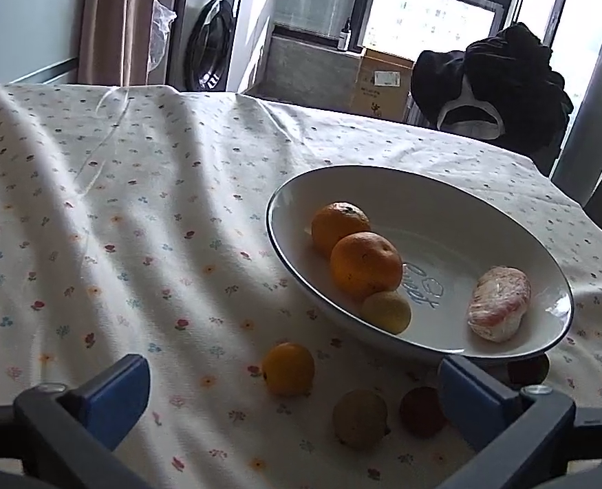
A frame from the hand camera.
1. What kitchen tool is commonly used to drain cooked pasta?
A colander
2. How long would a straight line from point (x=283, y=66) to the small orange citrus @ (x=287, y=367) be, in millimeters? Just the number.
2870
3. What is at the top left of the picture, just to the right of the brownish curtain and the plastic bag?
A front-loading washer or dryer
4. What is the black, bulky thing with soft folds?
It looks like a piece of black fabric or clothing draped over something.
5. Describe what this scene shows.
A table covered with a white cloth with a small floral print holds a tilted white dish and several round fruits. Some of the fruits are in the dish and others lie on the cloth, with dark gripper fingers at the lower edges. Behind the table are a cardboard box, a front-loading machine and a bright window.
